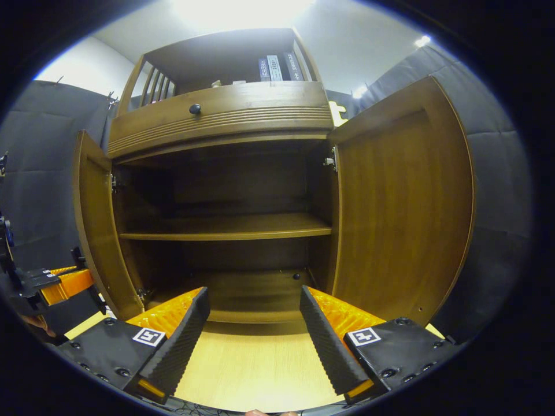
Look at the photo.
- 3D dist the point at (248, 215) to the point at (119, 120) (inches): 20.5
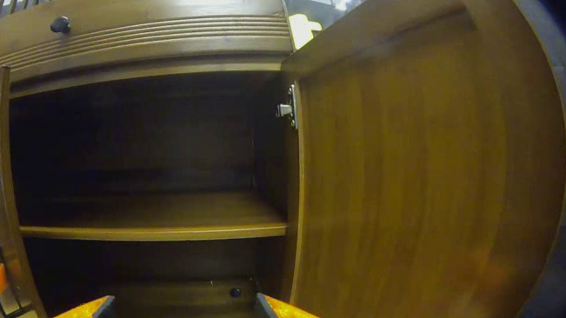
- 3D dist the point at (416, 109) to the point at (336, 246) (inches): 5.6
